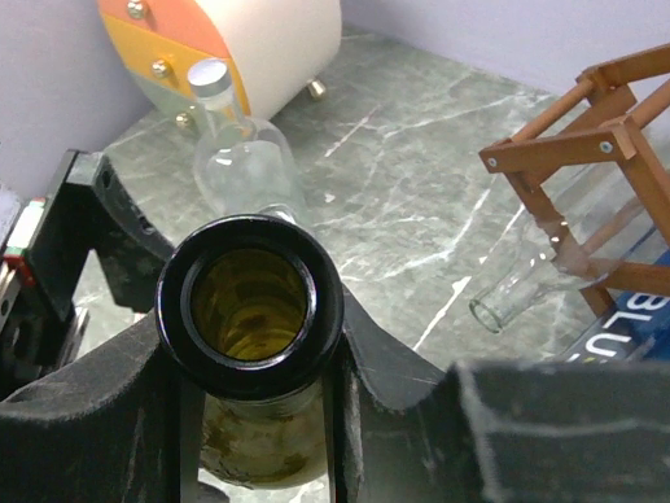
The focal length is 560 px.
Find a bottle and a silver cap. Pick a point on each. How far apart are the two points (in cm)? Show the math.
Bottle: pixel (245, 167), depth ≈ 50.0 cm
Silver cap: pixel (210, 77), depth ≈ 43.2 cm
Gap in the image plane ≈ 6.7 cm
Depth gap = 50.0 − 43.2 = 6.8 cm
Distance = √(gap in the image plane² + depth gap²) = √(6.7² + 6.8²) = 9.5 cm
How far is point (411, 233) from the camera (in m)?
0.59
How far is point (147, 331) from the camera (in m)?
0.10
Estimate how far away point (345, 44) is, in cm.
80.6
